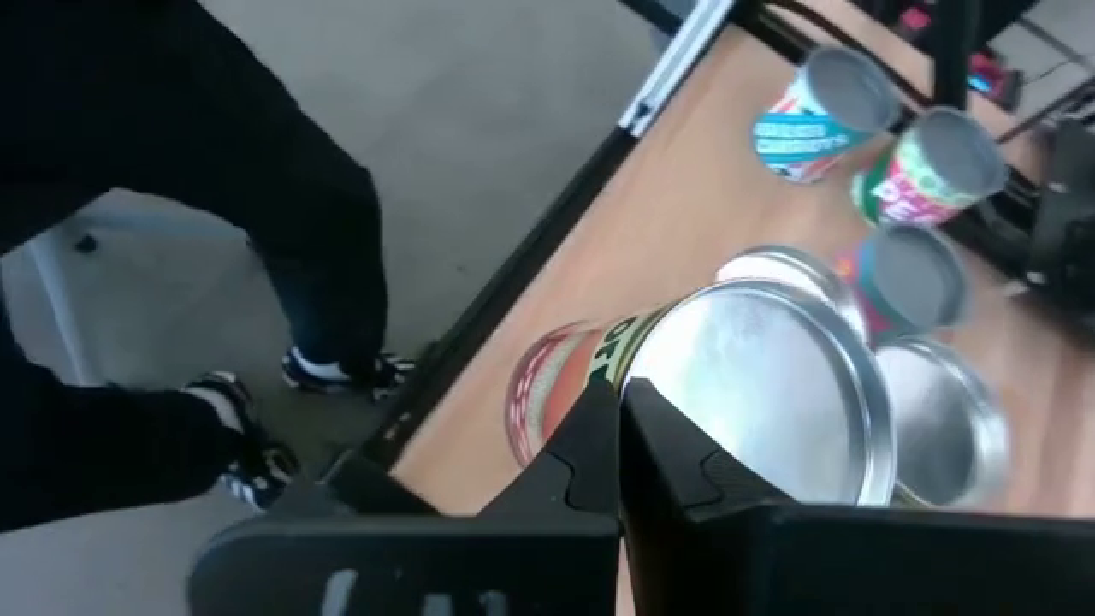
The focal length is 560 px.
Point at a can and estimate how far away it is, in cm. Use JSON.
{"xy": [834, 110], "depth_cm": 32.9}
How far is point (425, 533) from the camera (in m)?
0.035
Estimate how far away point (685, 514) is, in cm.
6.0
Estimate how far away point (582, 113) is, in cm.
136.2
